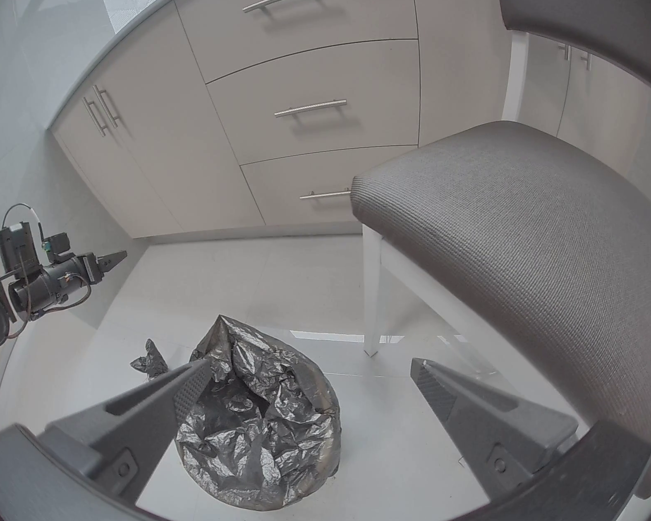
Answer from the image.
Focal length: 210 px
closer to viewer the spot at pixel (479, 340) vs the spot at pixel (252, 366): The spot at pixel (479, 340)
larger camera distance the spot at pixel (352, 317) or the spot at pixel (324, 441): The spot at pixel (352, 317)
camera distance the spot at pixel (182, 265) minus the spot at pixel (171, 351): 257 mm
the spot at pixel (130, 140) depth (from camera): 437 mm
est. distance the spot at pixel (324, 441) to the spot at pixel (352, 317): 377 mm
